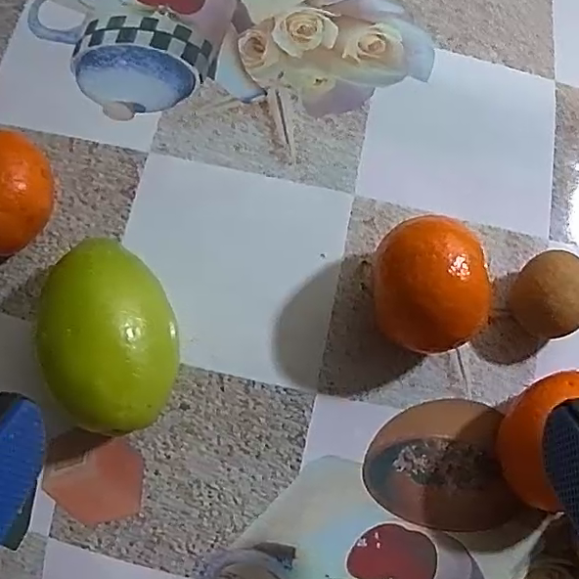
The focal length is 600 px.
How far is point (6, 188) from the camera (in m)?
0.155
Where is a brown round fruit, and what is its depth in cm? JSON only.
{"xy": [552, 294], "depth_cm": 15.8}
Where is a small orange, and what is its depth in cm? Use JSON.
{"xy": [426, 273], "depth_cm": 14.6}
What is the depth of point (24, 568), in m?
0.145
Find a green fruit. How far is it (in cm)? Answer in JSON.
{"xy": [107, 334], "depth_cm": 13.6}
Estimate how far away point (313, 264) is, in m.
0.180
